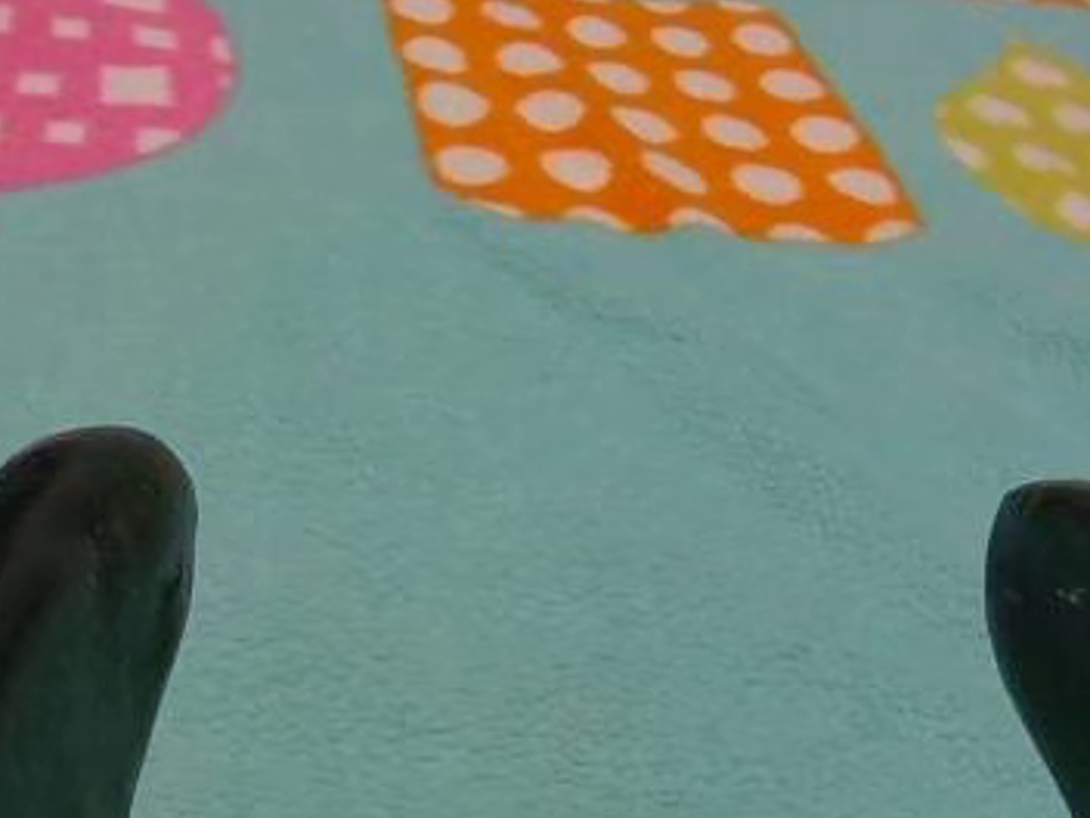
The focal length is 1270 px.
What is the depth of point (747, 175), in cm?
34.7
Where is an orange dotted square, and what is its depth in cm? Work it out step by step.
Position in the image: (568, 100)
Edge pixels: (408, 89), (867, 134)
Size in pixels = √((867 − 408)² + (134 − 89)²) = 461 px
Actual size ≈ 13.7 cm
Depth = focal length × actual size ÷ size in pixels = 1270 × 13.7 ÷ 461 = 37.7 cm
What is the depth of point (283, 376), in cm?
25.6
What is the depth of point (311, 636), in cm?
21.2
